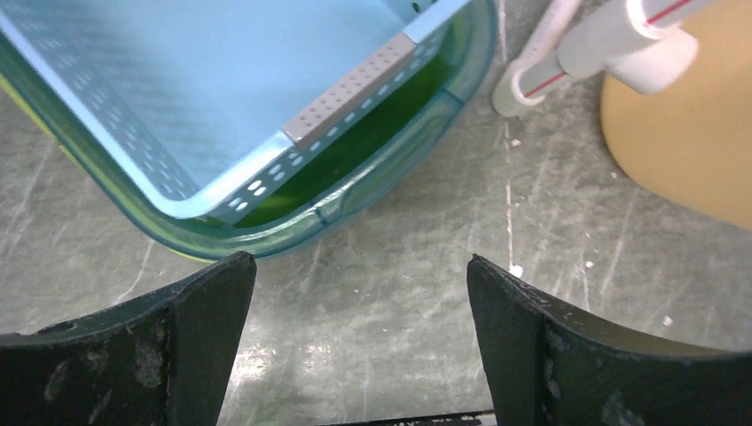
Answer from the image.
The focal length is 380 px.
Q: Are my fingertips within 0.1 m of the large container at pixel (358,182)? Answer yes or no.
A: Yes.
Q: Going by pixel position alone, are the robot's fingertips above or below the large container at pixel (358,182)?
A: Below.
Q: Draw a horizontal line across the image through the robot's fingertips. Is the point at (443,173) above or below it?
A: Above.
